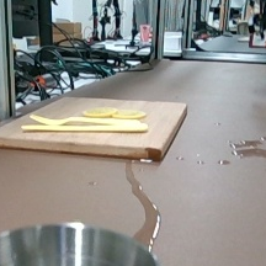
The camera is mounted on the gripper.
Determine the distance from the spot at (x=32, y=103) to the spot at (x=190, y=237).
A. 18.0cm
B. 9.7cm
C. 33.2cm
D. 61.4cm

D.

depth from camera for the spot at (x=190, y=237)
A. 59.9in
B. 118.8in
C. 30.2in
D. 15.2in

D.

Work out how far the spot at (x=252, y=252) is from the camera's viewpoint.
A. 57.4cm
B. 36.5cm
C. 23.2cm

B.

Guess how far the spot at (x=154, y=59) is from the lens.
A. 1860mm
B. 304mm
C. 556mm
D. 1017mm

A.

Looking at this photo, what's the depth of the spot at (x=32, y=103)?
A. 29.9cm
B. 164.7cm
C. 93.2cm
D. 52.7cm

C.

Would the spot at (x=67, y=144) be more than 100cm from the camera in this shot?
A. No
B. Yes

A.

